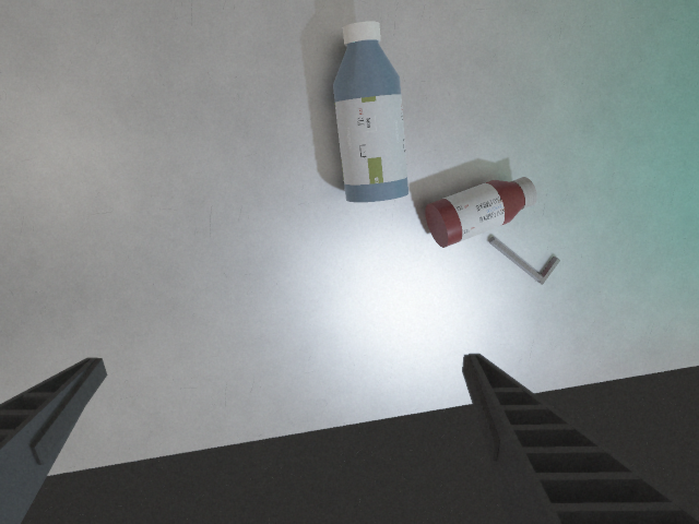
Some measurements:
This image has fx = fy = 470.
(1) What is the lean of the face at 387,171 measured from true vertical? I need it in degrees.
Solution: 86
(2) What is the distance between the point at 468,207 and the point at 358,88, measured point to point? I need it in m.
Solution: 0.15
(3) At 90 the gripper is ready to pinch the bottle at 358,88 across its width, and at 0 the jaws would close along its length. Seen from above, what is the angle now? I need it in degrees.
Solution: 84
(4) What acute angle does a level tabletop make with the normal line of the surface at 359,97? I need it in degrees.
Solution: 59
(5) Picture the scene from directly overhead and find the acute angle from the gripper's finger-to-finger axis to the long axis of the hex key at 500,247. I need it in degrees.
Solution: 37
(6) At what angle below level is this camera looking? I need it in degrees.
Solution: 69
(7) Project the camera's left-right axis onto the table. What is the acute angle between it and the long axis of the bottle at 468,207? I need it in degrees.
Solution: 17
